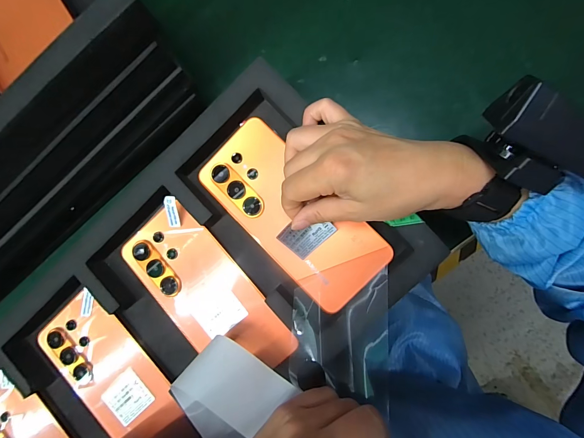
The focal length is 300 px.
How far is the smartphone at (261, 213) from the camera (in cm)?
25.0
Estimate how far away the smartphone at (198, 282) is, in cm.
26.0
